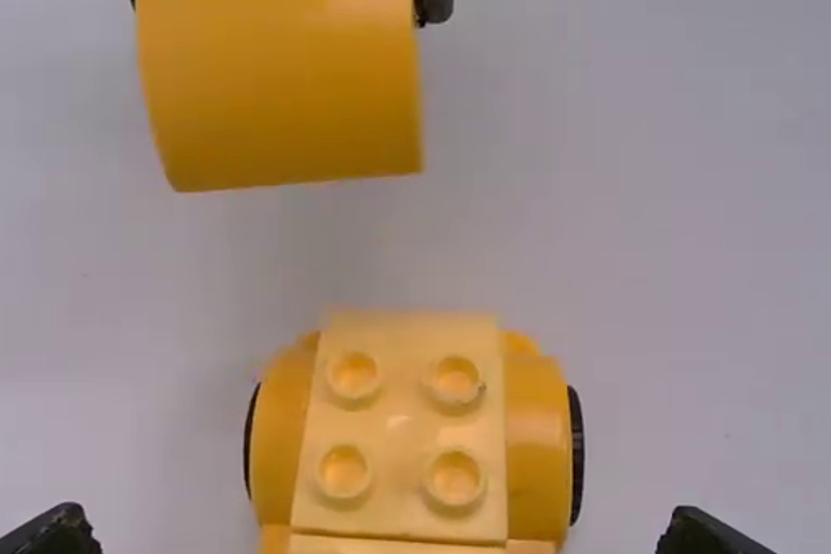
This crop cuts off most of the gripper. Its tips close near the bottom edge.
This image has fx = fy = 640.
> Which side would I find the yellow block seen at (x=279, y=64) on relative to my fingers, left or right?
left
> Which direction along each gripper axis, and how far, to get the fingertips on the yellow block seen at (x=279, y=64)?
left 0.4 inches, then up 2.6 inches, then forward 0.3 inches
